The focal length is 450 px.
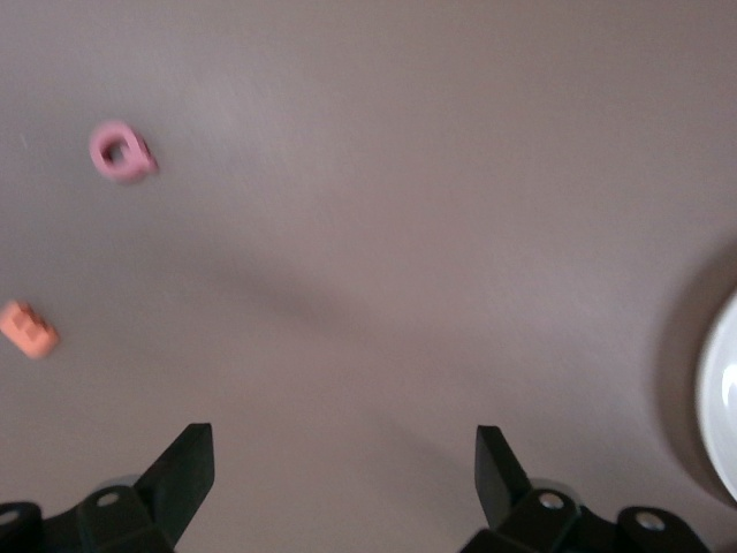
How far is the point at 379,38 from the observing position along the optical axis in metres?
0.27

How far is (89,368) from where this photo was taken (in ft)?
0.97

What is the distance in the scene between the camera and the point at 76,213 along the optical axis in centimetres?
28.7

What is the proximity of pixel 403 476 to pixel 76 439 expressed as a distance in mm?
221

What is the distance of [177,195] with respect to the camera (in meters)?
0.28

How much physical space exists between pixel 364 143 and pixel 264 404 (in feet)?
0.59

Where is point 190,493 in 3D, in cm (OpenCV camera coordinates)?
(-5.4, 6.4, 13.3)

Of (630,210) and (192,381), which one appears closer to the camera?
(630,210)

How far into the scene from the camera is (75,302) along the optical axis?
0.956 feet

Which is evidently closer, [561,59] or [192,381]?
[561,59]

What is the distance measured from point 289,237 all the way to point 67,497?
235 millimetres

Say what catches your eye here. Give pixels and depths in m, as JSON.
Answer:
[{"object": "orange letter", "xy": [29, 330], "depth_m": 0.287}, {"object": "pink letter", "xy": [121, 153], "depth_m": 0.281}]

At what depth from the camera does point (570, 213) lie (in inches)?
10.76

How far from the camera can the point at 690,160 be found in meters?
0.27

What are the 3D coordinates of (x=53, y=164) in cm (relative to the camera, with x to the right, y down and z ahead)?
(-20.5, -7.6, 28.5)

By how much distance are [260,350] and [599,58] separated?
0.904 ft

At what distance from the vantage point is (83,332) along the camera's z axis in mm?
293
